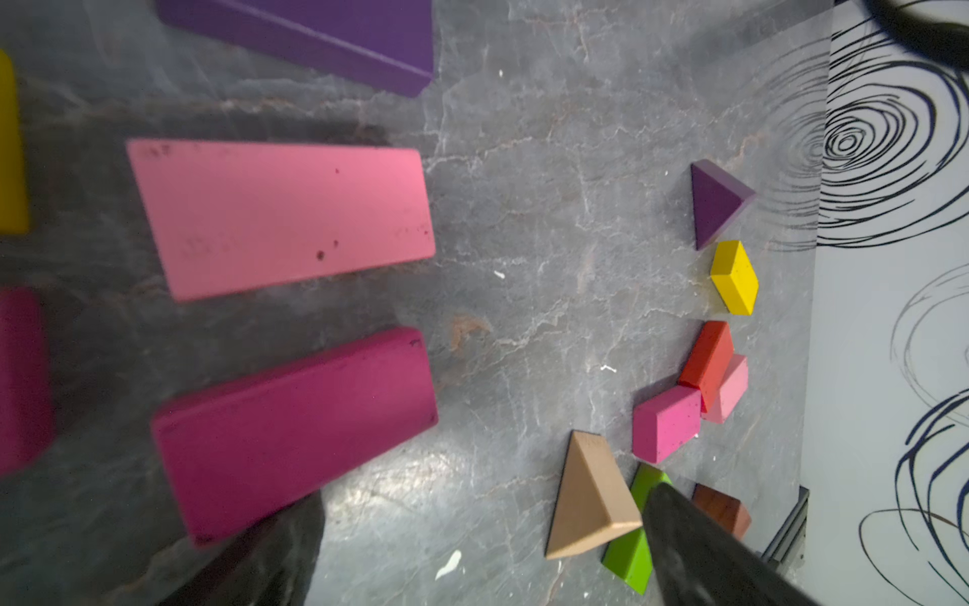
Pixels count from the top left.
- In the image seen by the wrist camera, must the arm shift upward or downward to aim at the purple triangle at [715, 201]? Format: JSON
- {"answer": "up"}
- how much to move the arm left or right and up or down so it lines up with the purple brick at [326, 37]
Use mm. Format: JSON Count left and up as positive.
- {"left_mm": 36, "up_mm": 105}
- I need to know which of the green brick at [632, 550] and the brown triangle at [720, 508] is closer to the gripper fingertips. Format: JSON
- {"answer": "green brick"}
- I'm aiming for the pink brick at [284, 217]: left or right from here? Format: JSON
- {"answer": "left"}
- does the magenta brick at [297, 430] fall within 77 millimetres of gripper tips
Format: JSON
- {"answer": true}
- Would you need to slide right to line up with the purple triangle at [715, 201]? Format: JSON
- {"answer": true}
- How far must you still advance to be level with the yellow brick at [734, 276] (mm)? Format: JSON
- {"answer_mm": 176}
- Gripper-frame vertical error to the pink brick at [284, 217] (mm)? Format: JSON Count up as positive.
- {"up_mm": 70}
